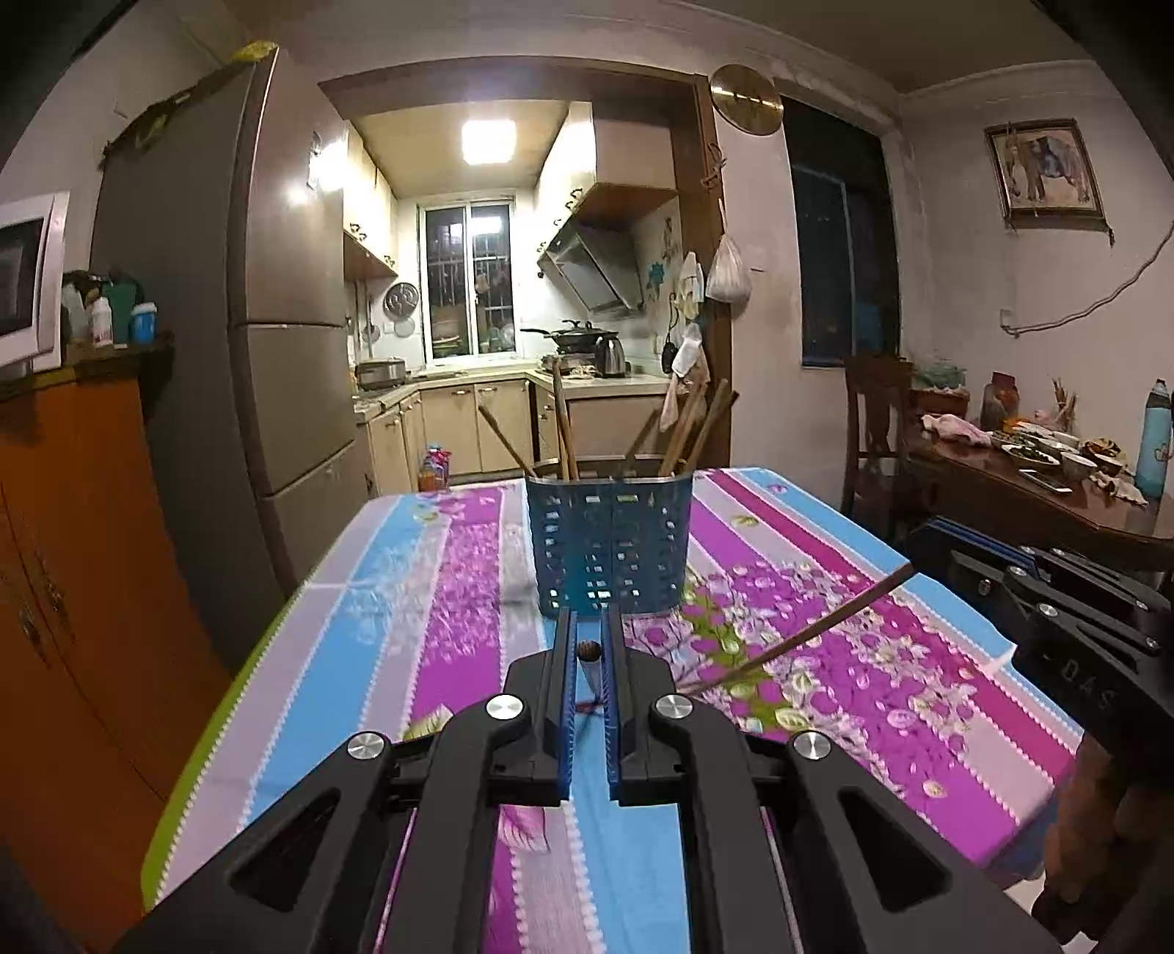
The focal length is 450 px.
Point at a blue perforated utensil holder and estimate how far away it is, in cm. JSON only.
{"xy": [610, 544], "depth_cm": 40.2}
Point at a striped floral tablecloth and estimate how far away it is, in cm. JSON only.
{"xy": [456, 558], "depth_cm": 55.9}
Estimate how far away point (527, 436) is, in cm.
320.0
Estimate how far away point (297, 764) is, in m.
0.244
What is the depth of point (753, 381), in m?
1.620
